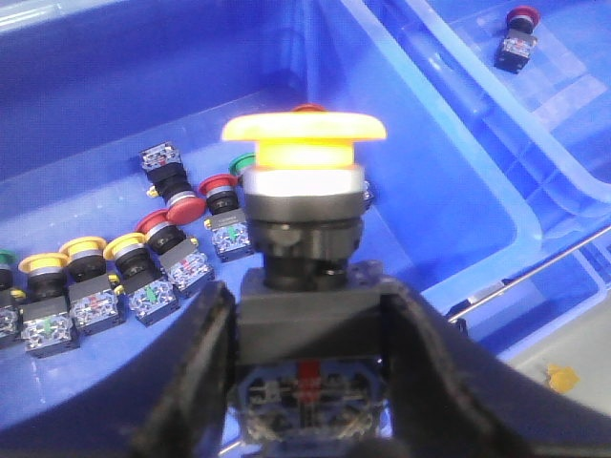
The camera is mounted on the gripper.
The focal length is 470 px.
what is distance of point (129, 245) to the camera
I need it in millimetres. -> 407 millimetres.
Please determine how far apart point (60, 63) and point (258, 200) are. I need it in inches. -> 14.0 inches.
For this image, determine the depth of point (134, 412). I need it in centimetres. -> 6.0 centimetres.
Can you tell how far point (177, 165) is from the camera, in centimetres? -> 44.9 centimetres.
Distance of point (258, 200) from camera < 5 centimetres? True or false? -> False.
